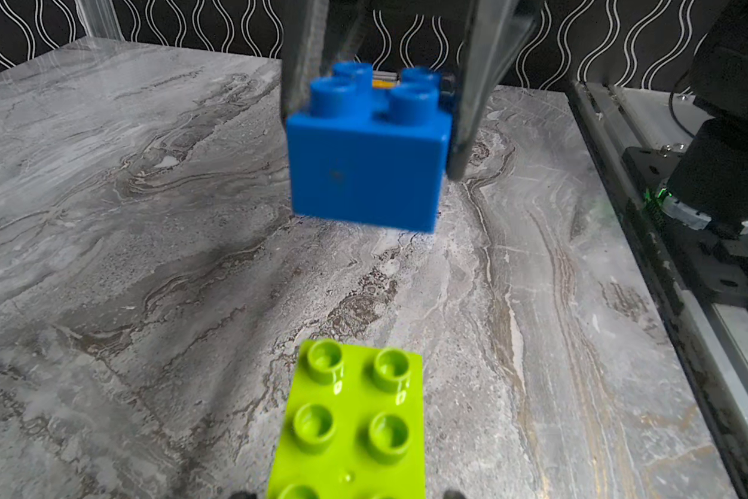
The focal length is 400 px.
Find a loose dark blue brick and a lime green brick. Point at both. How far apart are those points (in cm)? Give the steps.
Loose dark blue brick: pixel (365, 178), depth ≈ 9.1 cm
Lime green brick: pixel (350, 438), depth ≈ 8.7 cm
Offset in the image plane ≈ 5.4 cm
Depth offset = 9.1 − 8.7 = 0.4 cm
Distance = √(offset in the image plane² + depth offset²) = √(5.4² + 0.4²) = 5.4 cm
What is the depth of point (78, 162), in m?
0.368
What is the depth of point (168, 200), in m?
0.333
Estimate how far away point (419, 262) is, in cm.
29.2
